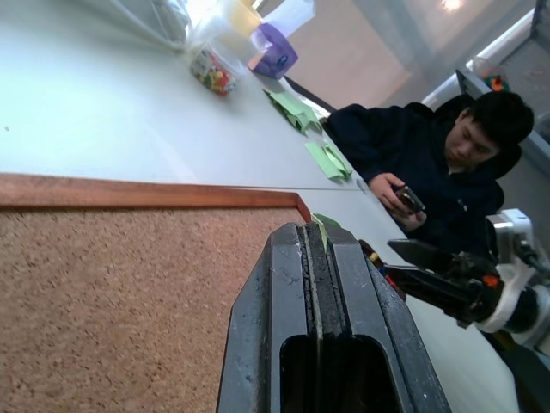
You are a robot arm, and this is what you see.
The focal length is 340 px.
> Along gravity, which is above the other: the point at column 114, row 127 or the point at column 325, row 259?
the point at column 325, row 259
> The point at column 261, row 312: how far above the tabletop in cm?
~10.5 centimeters
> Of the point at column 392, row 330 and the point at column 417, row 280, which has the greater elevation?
the point at column 392, row 330
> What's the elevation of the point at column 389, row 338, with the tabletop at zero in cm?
~12.1 centimeters
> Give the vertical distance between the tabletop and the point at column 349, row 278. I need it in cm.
~11.9 centimeters
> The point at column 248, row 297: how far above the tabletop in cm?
~10.3 centimeters
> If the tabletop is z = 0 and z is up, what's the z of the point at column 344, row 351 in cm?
~11.4 centimeters
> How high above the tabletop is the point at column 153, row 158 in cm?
~0.0 centimeters
